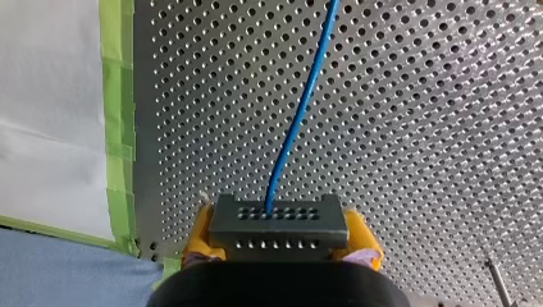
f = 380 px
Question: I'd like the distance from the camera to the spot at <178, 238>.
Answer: 651 mm.

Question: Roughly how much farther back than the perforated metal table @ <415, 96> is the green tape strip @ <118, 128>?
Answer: 86 mm.

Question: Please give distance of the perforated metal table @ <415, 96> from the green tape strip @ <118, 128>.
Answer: 391 mm.

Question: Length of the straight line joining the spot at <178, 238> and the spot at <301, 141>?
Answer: 290 mm.

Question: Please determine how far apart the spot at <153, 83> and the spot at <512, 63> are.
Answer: 414 mm.

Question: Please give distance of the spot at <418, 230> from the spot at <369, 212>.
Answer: 77 mm.

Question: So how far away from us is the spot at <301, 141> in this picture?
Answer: 506 mm.

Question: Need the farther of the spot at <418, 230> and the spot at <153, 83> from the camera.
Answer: The spot at <418, 230>.

